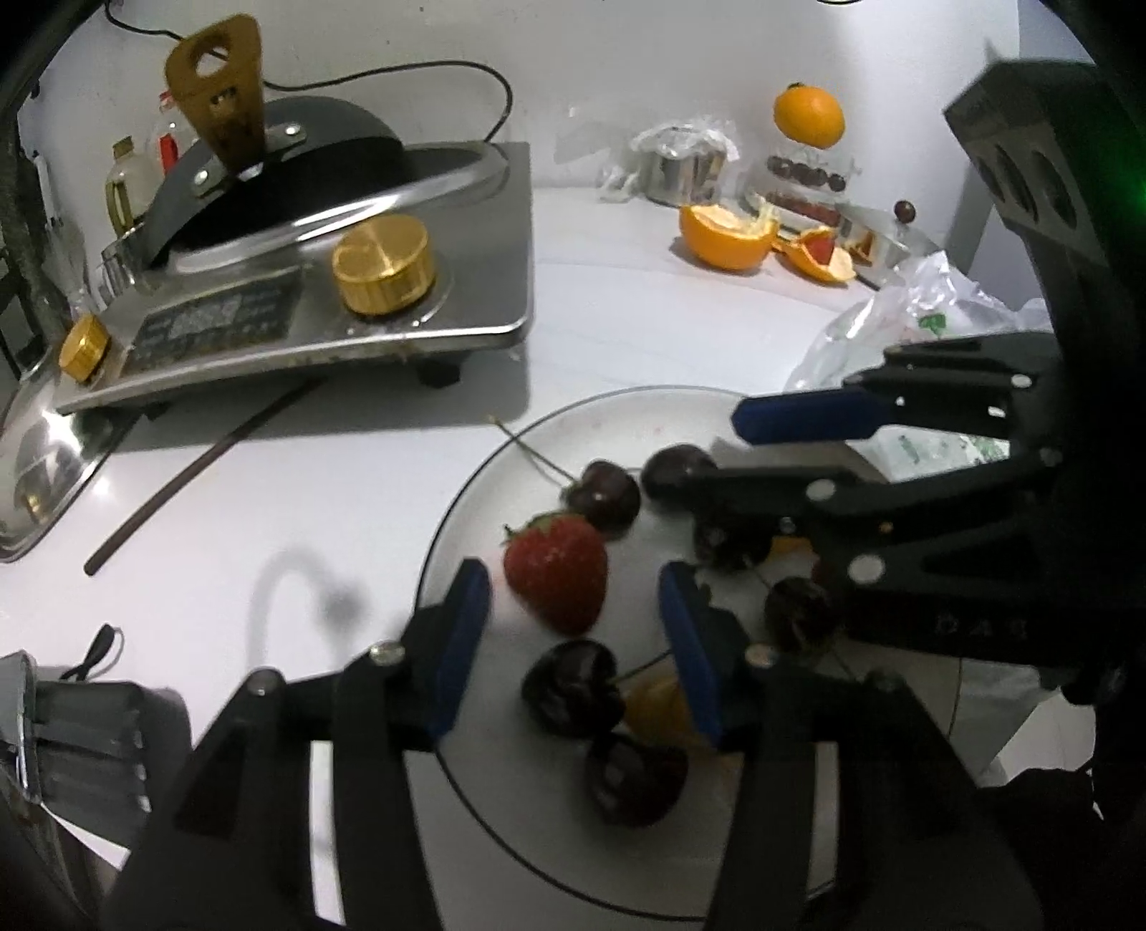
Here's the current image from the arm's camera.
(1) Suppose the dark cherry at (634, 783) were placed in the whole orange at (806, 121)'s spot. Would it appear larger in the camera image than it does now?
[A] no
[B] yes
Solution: A
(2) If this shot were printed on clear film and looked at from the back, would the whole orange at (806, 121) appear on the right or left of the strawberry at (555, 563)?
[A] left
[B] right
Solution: A
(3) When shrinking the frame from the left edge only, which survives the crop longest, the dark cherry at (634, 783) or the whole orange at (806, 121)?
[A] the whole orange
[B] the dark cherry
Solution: A
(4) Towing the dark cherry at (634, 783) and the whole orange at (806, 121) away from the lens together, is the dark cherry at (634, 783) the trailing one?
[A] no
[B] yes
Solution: B
